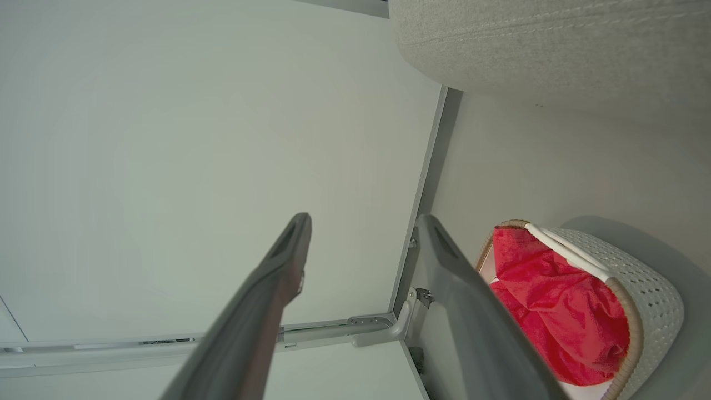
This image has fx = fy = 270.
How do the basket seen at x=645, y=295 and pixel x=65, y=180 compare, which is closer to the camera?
basket seen at x=645, y=295

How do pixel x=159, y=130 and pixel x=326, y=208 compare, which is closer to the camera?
pixel x=159, y=130

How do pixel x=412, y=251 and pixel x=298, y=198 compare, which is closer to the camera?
pixel x=298, y=198

